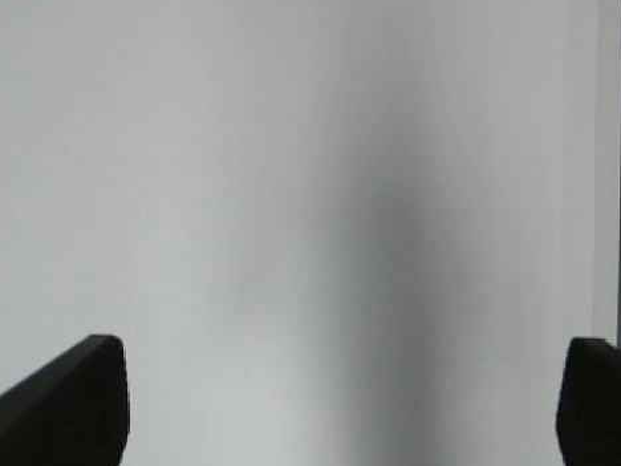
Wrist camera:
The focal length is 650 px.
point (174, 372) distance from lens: 345 mm
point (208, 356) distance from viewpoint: 345 mm
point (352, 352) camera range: 345 mm
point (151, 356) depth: 345 mm
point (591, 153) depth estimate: 344 mm
